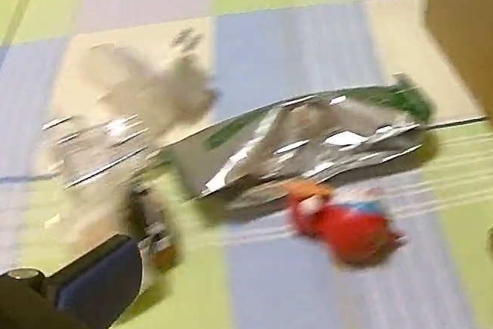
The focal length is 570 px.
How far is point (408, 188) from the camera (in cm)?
39.9
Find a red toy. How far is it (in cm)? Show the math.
Position in the image: (353, 226)
Endpoints: (337, 259), (347, 196)
Size in pixels = √((347 - 337)² + (259 - 196)²) = 64 px
Physical size ≈ 4.0 cm
Distance = focal length × physical size / size in pixels = 570 × 4.0 / 64 = 35.6 cm
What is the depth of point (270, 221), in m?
0.378
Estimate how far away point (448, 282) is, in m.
0.345
